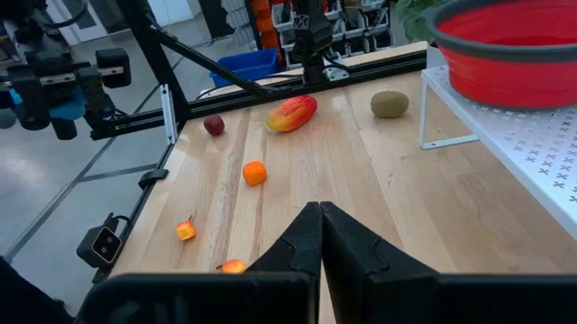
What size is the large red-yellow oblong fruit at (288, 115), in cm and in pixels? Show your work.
Physical size ≈ 11.5 cm
Edges: (271, 128), (314, 98)
Size in the image = √((314 − 271)² + (128 − 98)²) = 52 px
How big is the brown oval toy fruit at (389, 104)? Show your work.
Physical size ≈ 7.1 cm
Edges: (370, 104), (408, 104)
Size in the image = 408 − 370 = 38 px
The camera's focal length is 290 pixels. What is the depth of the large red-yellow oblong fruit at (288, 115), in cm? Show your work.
Depth = focal length × physical size / size in the image = 290 × 11.5 / 52 = 64.1 cm
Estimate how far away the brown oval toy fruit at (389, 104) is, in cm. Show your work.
Depth = focal length × physical size / size in the image = 290 × 7.1 / 38 = 54.2 cm
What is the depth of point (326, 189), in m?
0.47
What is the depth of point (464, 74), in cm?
30.0
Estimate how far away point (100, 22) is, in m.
5.15
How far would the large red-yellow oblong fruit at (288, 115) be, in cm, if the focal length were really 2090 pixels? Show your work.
Depth = focal length × physical size / size in the image = 2090 × 11.5 / 52 = 462.2 cm
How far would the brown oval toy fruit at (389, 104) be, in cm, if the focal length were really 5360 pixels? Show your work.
Depth = focal length × physical size / size in the image = 5360 × 7.1 / 38 = 1001.5 cm
